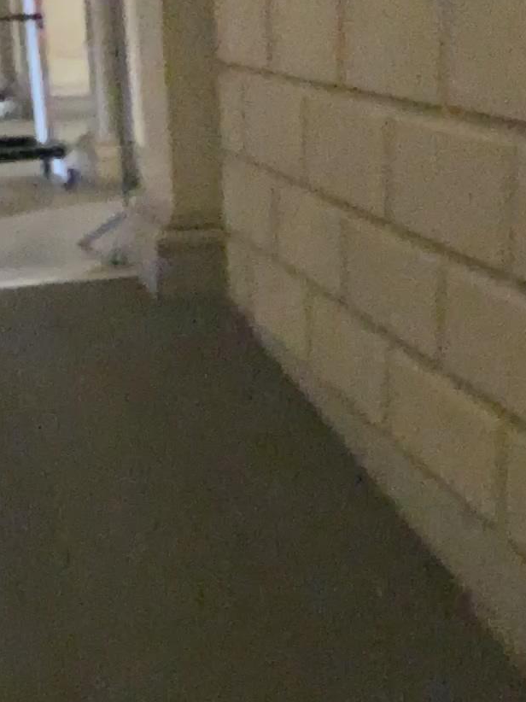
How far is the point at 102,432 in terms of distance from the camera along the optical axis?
3829 mm

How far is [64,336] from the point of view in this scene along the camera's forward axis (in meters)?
4.60

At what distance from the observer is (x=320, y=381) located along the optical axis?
12.9ft

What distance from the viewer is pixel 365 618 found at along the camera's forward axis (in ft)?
9.50

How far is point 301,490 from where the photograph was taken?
3482mm

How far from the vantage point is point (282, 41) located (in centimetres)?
399

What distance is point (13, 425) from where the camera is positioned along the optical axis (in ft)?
12.7

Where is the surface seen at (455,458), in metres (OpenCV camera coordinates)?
(0.42, 0.23, 3.00)

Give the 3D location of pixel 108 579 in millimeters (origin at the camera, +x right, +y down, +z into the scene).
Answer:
(-344, 511, 3052)

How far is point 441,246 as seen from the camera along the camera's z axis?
9.72 feet

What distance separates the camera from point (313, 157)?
3801 mm
